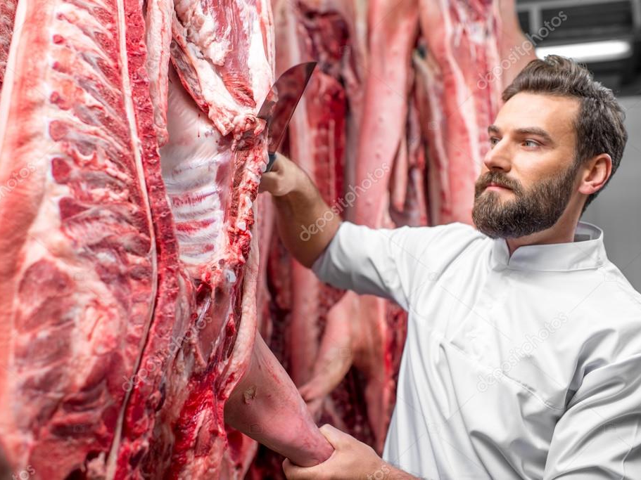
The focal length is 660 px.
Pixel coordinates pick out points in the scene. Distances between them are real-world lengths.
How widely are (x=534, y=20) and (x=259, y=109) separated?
6.21ft

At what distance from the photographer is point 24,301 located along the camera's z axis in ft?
2.14

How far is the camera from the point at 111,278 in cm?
72

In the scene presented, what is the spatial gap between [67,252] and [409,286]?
3.27ft

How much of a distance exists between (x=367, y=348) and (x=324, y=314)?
14cm

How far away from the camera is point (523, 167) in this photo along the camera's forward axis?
1.33m

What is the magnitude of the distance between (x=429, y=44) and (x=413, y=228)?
1.67 ft

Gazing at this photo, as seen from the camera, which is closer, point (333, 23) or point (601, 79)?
point (333, 23)

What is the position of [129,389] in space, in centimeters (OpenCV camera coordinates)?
(-21, 17, 73)

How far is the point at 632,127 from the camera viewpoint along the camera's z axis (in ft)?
7.77

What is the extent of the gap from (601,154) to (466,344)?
0.48 metres

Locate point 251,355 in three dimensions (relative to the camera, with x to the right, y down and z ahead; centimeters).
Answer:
(-10, 16, 92)

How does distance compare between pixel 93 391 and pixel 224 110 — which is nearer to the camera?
pixel 93 391

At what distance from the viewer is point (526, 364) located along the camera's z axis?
1.27m

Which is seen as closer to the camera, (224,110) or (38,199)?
(38,199)

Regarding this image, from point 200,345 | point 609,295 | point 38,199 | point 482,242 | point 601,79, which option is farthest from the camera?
point 601,79

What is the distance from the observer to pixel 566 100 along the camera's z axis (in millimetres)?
1355

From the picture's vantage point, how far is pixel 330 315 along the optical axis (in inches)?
66.4

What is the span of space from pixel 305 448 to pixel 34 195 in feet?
1.85

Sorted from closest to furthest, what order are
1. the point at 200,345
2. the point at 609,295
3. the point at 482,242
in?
the point at 200,345
the point at 609,295
the point at 482,242

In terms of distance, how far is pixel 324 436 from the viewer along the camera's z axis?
108 cm

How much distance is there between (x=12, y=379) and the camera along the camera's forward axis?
637 millimetres

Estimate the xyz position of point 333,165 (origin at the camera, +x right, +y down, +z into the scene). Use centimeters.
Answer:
(3, -20, 173)
